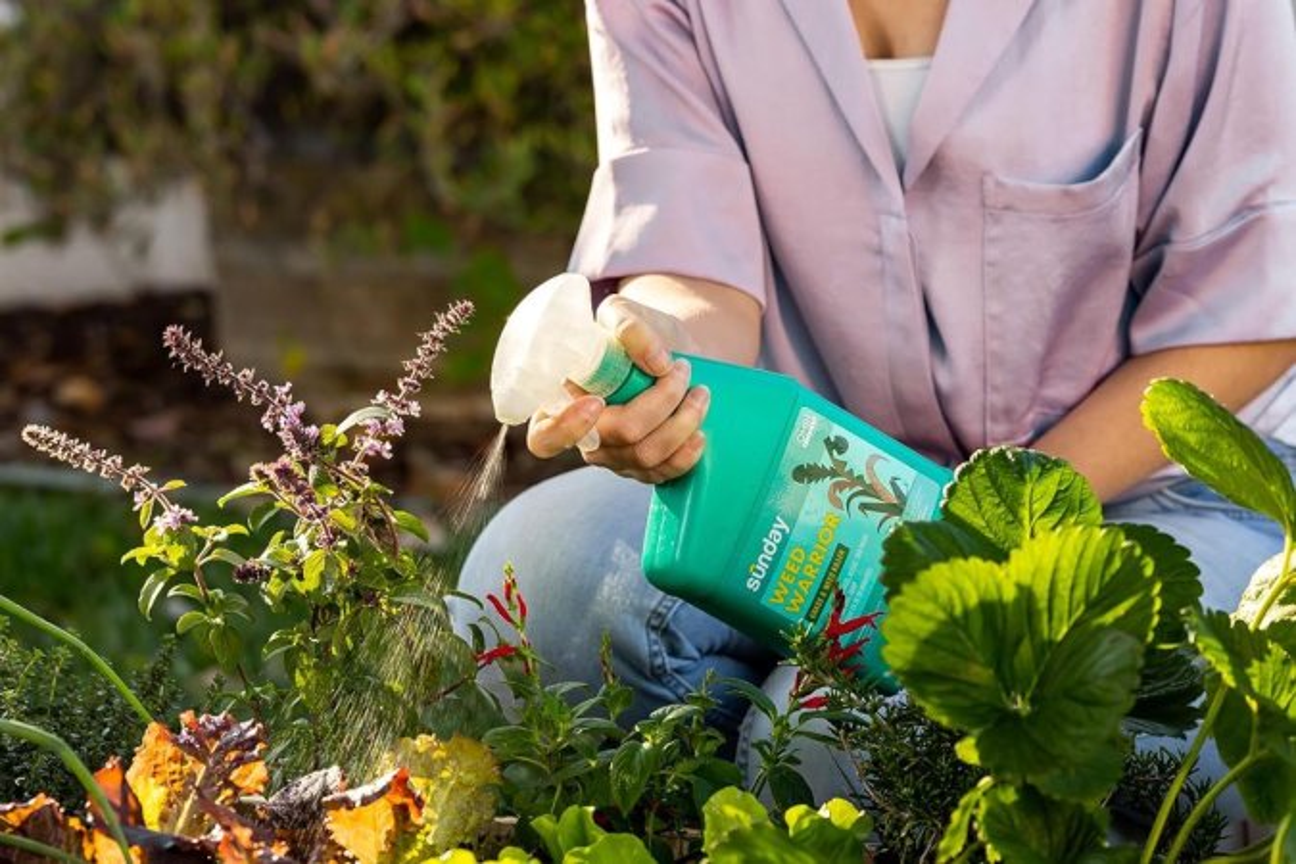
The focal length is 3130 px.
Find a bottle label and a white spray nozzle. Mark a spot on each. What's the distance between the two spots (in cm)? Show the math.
Bottle label: at (830, 521), depth ≈ 189.6 cm
White spray nozzle: at (546, 350), depth ≈ 178.8 cm
Offset in the image plane ≈ 19.7 cm
Depth offset = 189.6 − 178.8 = 10.8 cm
Total distance = √(offset in the image plane² + depth offset²) = √(19.7² + 10.8²) = 22.5 cm
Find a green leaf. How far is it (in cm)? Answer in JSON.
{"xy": [1030, 653], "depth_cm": 142.0}
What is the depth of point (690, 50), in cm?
227.1
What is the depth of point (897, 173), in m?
2.223
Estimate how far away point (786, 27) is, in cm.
222.8
